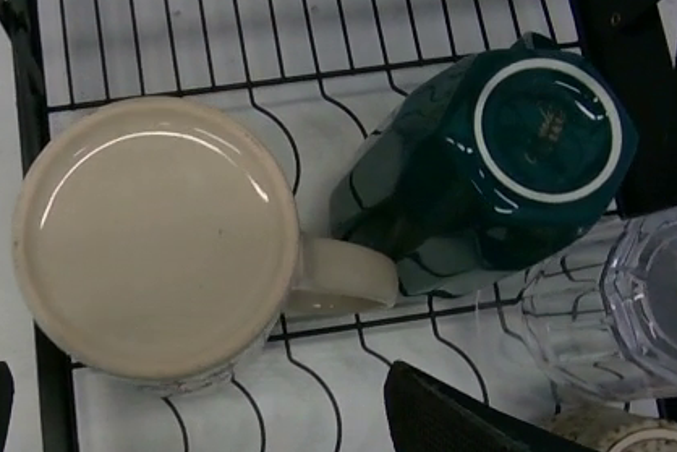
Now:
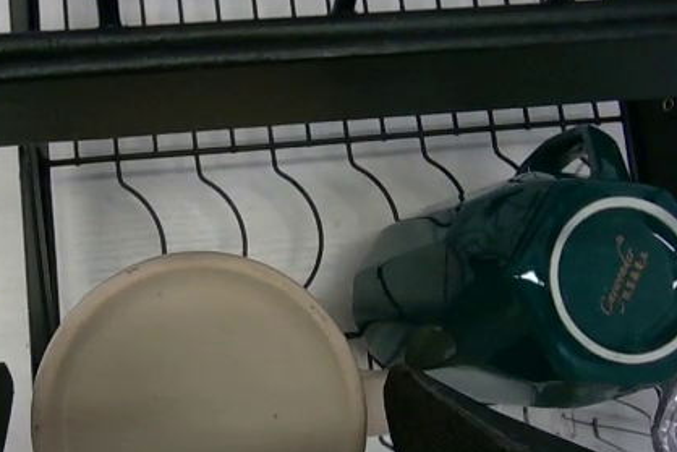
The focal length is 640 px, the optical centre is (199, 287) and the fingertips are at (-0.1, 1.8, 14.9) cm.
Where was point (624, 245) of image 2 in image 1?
[542, 102]
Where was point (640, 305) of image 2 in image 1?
[562, 150]
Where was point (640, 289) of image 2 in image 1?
[561, 137]
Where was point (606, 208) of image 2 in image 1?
[523, 70]
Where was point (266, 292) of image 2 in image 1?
[211, 133]
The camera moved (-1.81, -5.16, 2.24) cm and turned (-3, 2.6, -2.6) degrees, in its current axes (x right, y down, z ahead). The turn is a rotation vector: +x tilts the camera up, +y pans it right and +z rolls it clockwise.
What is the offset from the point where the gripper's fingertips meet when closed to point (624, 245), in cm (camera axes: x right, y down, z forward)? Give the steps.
In image 1: (542, 102)
Lens distortion: small
Corrected for the turn = (542, 102) rotated by (3, -2.6, 2.6) degrees = (519, 85)
Shift in y = 85 − 245 = -160 px
Pixels from centre = 85 − 287 = -202 px
Depth = (focal length × move down − pixels from centre × move ahead) ÷ shift = (640 × (-5.16) − (-202) × 2.24) ÷ (-160) = (-3302.4 − (-452.48)) ÷ (-160) = -2849.92 ÷ (-160) = 17.8 cm
Right of the camera ≈ 12.0 cm
Down from the camera ≈ -1.2 cm
Offset = (right, down, depth) − fingertips = (12.0, -1.2, 17.8) − (-0.1, 1.8, 14.9) = (12.1, -3.0, 2.9) cm
Between the fingers? no
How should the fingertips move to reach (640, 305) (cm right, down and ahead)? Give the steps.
In image 1: (562, 150)
Lens distortion: small
Corrected for the turn = (562, 150) rotated by (3, -2.6, 2.6) degrees = (535, 134)
Shift in y = 134 − 305 = -171 px
Pixels from centre = 134 − 287 = -153 px
Depth = (focal length × move down − pixels from centre × move ahead) ÷ shift = (640 × (-5.16) − (-153) × 2.24) ÷ (-171) = (-3302.4 − (-342.72)) ÷ (-171) = -2959.68 ÷ (-171) = 17.3 cm
Right of the camera ≈ 12.1 cm
Down from the camera ≈ 0.5 cm
Offset = (right, down, depth) − fingertips = (12.1, 0.5, 17.3) − (-0.1, 1.8, 14.9) = (12.2, -1.3, 2.4) cm
Between the fingers? no
